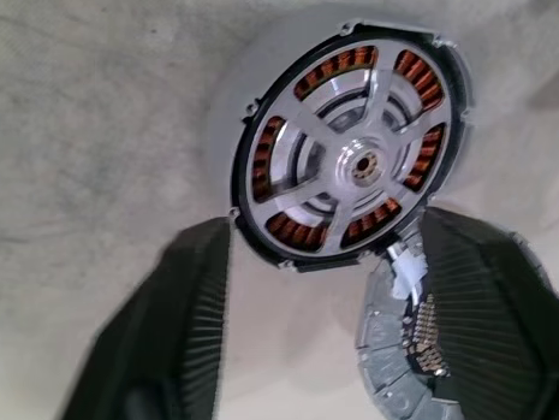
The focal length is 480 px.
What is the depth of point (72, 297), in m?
0.176
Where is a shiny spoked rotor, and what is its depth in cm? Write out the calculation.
Position in the image: (344, 152)
Edge pixels: (248, 224), (443, 69)
Size in pixels = sqrt((443 - 248)**2 + (224 - 69)**2) = 249 px
Physical size ~ 7.9 cm
Depth = focal length * physical size / size in pixels = 480 * 7.9 / 249 = 15.2 cm
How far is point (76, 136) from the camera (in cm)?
14.4
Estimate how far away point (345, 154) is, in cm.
14.6
